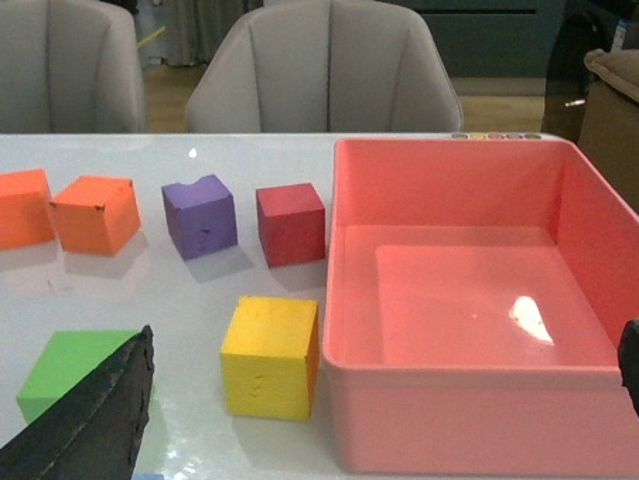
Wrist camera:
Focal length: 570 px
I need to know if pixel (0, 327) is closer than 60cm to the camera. yep
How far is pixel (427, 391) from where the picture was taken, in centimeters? 32.8cm
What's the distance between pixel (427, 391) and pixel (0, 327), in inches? 15.3in
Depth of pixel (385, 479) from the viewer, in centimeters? 37.9cm
